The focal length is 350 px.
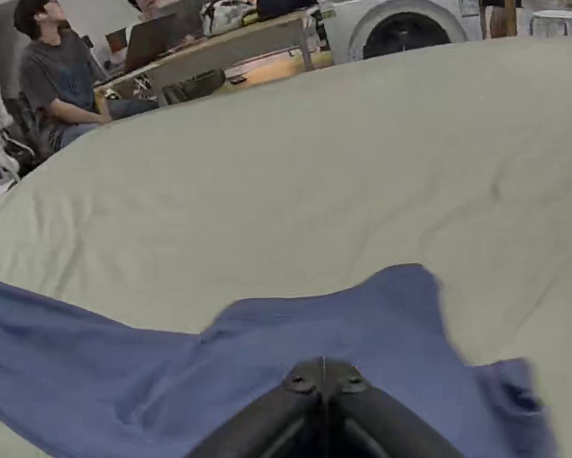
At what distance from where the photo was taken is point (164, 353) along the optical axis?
0.260 meters

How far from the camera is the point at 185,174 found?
576 mm

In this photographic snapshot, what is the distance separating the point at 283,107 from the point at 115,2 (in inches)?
230.45

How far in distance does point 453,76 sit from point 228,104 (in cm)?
58.8

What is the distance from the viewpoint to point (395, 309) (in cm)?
23.6

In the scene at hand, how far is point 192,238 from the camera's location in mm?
405

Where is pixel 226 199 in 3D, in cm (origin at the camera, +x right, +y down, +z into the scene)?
(-7.8, -3.8, 45.8)

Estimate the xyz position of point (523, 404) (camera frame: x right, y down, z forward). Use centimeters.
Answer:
(12.7, 10.0, 15.0)

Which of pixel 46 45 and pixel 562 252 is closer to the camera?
pixel 562 252

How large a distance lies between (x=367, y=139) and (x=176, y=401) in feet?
1.327

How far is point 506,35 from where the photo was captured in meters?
1.008

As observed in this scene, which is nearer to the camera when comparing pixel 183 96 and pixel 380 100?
pixel 380 100

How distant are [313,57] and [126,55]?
0.749 m

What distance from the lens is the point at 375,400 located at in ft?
0.267

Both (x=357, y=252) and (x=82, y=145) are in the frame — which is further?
(x=82, y=145)

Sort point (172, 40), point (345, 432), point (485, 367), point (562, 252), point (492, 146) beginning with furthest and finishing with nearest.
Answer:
point (172, 40), point (492, 146), point (562, 252), point (485, 367), point (345, 432)

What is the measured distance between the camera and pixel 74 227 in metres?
0.549

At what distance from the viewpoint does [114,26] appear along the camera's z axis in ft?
15.287

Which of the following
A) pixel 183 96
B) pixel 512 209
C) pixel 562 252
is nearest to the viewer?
pixel 562 252

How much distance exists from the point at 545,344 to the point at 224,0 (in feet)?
4.869

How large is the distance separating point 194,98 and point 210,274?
1644 mm

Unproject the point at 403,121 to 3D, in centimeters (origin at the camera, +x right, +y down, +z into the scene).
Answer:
(17.5, -16.1, 49.3)

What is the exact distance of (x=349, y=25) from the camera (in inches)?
45.14
